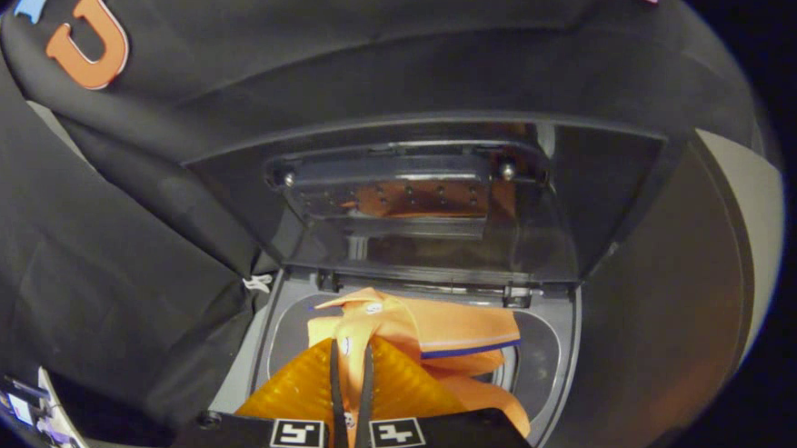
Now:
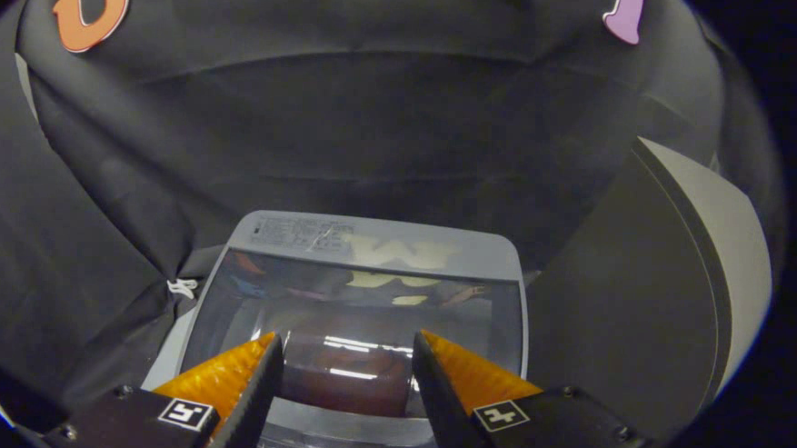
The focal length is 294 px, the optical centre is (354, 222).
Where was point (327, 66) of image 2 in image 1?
[354, 62]
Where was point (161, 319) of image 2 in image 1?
[240, 315]
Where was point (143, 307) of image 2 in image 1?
[222, 307]
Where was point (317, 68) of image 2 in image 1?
[344, 65]
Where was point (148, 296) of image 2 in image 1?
[226, 296]
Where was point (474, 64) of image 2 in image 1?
[507, 36]
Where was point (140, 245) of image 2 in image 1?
[212, 250]
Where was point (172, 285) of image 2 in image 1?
[248, 283]
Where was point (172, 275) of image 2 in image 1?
[246, 274]
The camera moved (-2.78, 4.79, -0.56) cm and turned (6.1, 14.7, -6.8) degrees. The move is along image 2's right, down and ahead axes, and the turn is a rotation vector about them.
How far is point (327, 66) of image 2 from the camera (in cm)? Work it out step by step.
Same point in image 1: (354, 62)
Lens distortion: too large to triangulate
Estimated depth: about 42.8 cm
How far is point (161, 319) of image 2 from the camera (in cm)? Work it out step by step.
Same point in image 1: (240, 315)
Lens distortion: too large to triangulate
Estimated depth: about 103.1 cm
